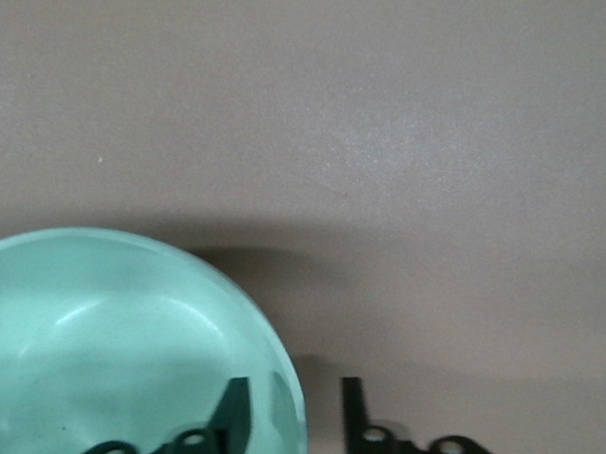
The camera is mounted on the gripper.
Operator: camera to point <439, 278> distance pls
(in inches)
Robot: It's about 7.1 in away.
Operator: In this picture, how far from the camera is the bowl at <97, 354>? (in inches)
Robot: Looks like 7.1 in.
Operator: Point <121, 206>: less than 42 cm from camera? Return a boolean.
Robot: true
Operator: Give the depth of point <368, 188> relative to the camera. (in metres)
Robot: The depth is 0.178 m.
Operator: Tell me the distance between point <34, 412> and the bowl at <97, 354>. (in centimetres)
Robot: Approximately 3.4 cm.
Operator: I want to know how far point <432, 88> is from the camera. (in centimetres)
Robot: Depth: 17.6 cm.
